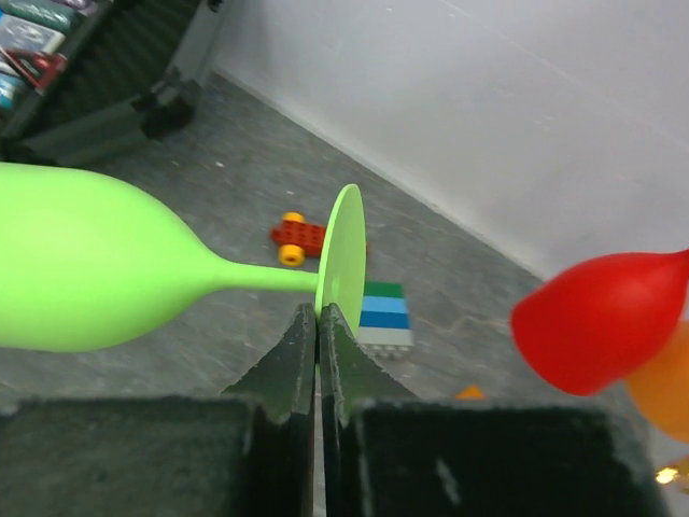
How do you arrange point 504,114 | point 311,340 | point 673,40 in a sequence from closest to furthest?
point 311,340 → point 673,40 → point 504,114

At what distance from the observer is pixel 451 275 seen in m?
0.620

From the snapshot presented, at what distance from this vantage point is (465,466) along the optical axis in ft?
0.105

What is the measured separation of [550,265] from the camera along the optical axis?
0.676 meters

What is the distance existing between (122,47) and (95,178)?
1.542ft

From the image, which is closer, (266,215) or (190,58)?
(190,58)

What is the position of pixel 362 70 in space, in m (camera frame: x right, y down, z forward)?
(0.023, -0.252, 0.625)

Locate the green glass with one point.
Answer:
(54,259)

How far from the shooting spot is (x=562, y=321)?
31.6 cm

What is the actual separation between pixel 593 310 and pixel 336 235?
0.721 feet

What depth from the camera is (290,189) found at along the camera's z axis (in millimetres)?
614

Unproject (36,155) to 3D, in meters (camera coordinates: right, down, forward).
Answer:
(-0.304, -0.101, 0.442)

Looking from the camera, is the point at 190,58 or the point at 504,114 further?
the point at 504,114

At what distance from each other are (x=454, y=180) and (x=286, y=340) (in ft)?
1.955

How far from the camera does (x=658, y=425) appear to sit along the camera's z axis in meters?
0.353

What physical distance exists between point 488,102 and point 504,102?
1.9cm

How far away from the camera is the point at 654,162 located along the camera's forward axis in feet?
1.758

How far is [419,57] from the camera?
0.580m
